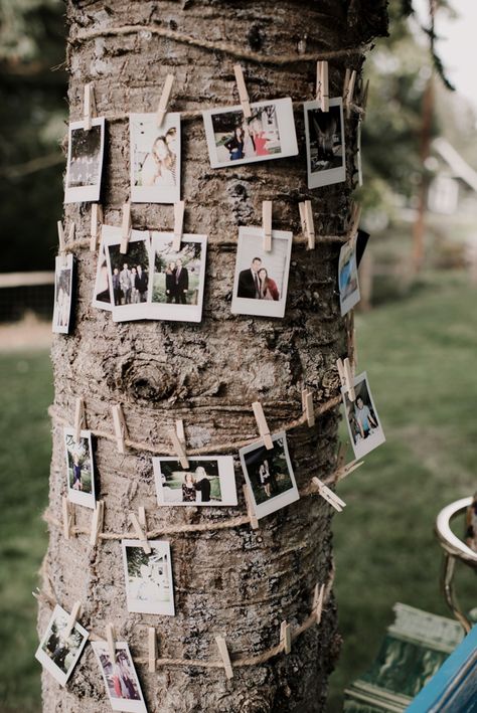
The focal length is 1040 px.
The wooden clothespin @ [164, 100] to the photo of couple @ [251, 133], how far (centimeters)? 8.8
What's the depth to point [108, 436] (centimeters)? 104.9
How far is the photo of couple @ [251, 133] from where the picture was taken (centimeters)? 99.5
